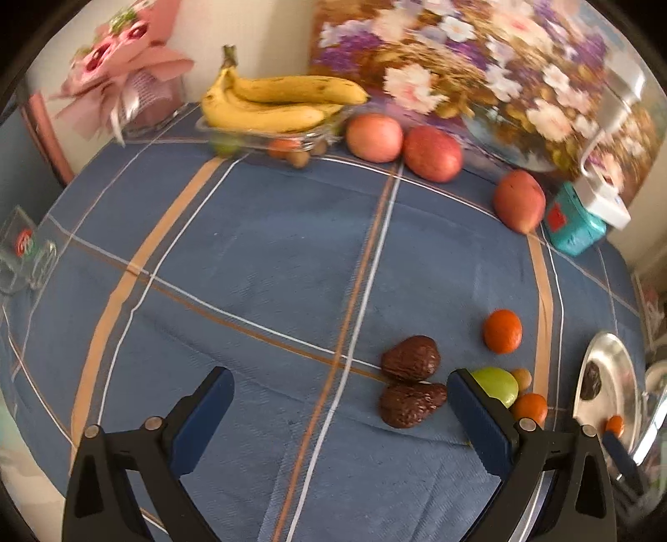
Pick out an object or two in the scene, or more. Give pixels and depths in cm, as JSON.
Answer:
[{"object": "blue checked counter", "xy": [259, 250], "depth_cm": 22.3}, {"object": "green fruit", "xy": [498, 385], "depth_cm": 15.6}]

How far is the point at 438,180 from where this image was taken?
27.7 centimetres

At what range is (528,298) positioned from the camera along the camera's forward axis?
8.73 inches

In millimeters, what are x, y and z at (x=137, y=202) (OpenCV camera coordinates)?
(-260, -118, 243)

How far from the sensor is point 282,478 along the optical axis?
0.478 feet

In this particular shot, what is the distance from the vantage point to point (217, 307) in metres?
0.196

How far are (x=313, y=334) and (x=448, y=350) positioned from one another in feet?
0.371

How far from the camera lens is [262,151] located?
26.8 centimetres

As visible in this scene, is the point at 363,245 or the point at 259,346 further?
the point at 363,245

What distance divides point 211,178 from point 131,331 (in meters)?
0.198

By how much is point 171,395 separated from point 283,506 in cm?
12.1

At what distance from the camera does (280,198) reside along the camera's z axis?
25.1 centimetres

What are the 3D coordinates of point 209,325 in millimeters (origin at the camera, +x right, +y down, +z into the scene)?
(-104, 26, 189)

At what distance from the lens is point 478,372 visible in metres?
0.169

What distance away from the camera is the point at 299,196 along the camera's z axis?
0.834 ft

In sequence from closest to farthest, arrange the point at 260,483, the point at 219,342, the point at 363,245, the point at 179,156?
the point at 260,483 < the point at 219,342 < the point at 363,245 < the point at 179,156

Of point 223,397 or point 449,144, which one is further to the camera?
point 449,144

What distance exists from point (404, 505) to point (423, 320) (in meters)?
0.155
